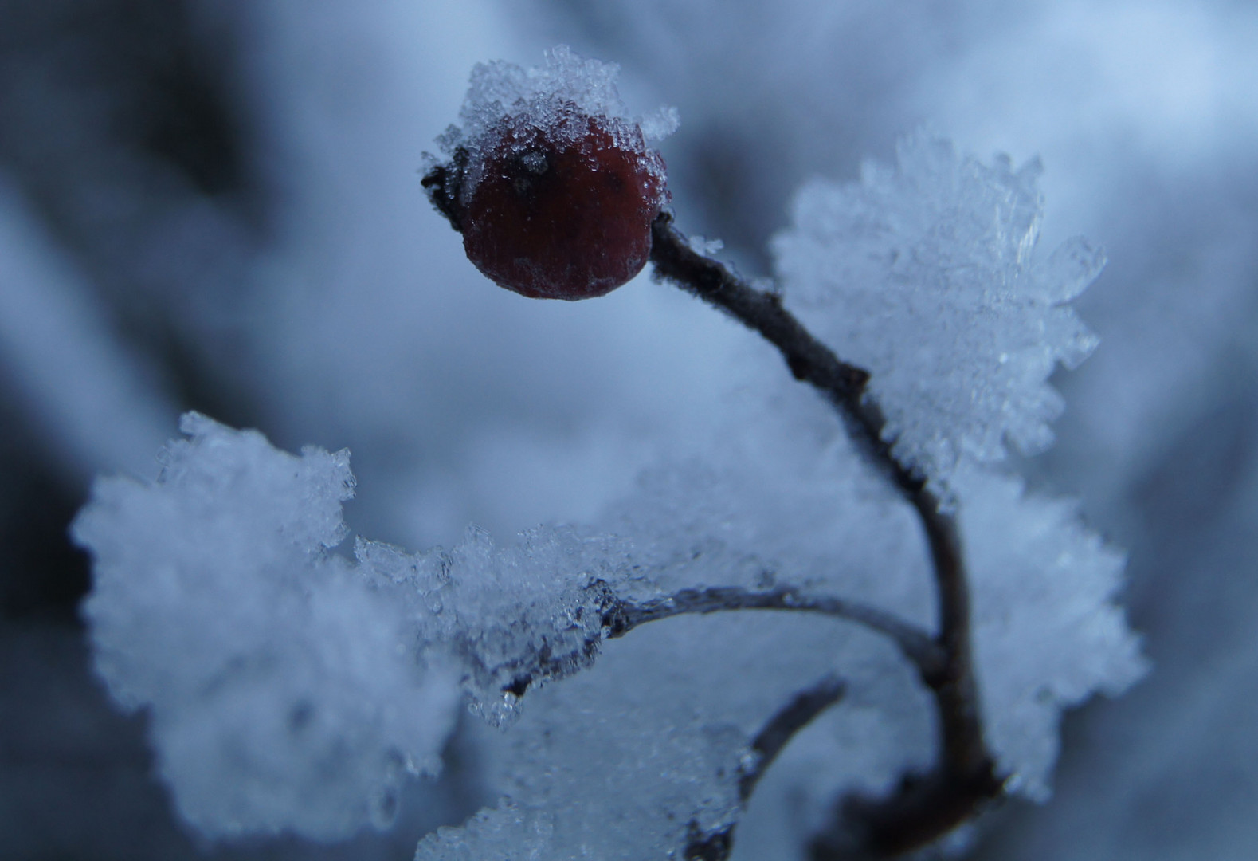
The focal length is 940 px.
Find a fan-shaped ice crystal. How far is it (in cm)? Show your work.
Location: (942, 300)
Endpoints: (862, 171), (1043, 448)
Apparent size = sqrt((1043 - 862)^2 + (448 - 171)^2) = 331 px
Actual size: about 1.5 cm
Depth = focal length * actual size / apparent size = 940 * 1.5 / 331 = 4.3 cm
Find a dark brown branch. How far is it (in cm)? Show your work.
Location: (784, 602)
Endpoints: (618, 604), (942, 650)
Apparent size = sqrt((942 - 618)^2 + (650 - 604)^2) = 327 px
Actual size: about 1.5 cm
Depth = focal length * actual size / apparent size = 940 * 1.5 / 327 = 4.3 cm
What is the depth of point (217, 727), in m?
0.029
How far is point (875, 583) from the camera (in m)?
0.055
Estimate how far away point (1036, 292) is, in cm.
4.2
